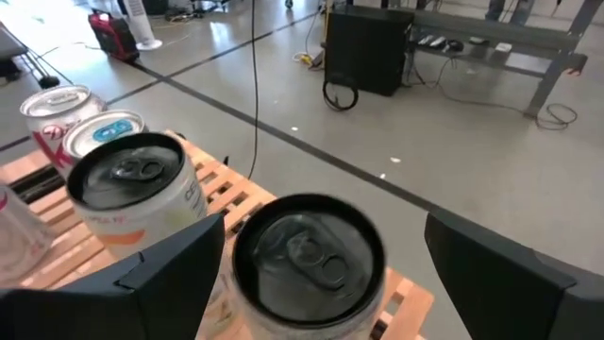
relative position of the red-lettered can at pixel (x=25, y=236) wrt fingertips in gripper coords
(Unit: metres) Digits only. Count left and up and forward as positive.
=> +0.255, -0.093, +0.136
